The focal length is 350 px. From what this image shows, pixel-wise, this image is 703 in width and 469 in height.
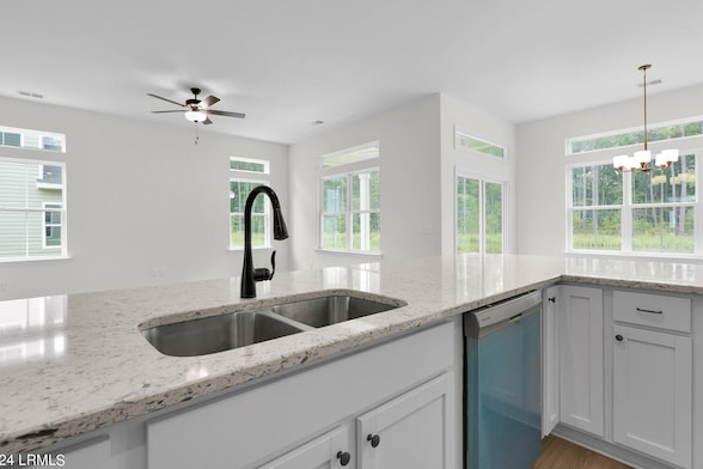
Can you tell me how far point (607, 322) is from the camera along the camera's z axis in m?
1.74

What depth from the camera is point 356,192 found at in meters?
6.26

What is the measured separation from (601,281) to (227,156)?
6.38 metres

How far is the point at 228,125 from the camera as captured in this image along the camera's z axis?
6.01 m

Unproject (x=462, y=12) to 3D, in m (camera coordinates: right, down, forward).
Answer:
(0.94, -1.88, 2.92)

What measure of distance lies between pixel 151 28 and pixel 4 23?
3.95 ft

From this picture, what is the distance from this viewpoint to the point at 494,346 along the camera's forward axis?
4.39ft

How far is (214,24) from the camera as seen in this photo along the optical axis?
3072 mm

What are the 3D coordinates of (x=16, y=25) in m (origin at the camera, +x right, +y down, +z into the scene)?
(-2.91, -1.81, 3.01)

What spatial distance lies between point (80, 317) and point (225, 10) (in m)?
2.82

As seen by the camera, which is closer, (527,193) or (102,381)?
(102,381)

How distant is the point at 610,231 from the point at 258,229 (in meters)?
6.14

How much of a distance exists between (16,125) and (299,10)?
4.55 m

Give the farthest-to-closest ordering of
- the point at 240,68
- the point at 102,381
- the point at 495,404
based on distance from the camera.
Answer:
the point at 240,68 > the point at 495,404 > the point at 102,381

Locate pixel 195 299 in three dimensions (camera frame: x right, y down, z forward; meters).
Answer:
(-0.56, 0.23, 1.26)

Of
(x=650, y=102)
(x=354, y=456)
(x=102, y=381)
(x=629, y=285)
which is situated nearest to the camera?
(x=102, y=381)

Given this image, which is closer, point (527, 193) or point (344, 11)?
point (344, 11)

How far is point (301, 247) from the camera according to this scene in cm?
741

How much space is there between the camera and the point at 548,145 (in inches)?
228

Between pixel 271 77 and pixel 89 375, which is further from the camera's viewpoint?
pixel 271 77

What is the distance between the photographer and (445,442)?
1187mm

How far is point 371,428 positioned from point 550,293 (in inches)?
54.2

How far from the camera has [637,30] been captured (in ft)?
10.4
